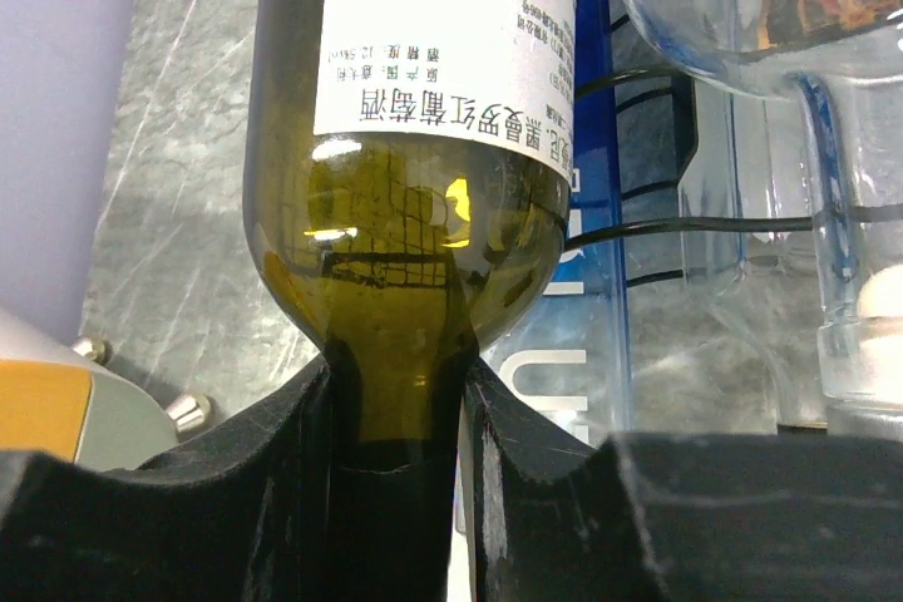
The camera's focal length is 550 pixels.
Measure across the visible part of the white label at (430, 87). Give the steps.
Real size ≈ 5.1 cm
Edges: (317, 86), (573, 90)
Size in pixels = √((573 - 317)² + (90 - 86)²) = 256 px
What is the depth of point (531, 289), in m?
0.112
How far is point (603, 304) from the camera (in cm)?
18.2
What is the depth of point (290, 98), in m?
0.102
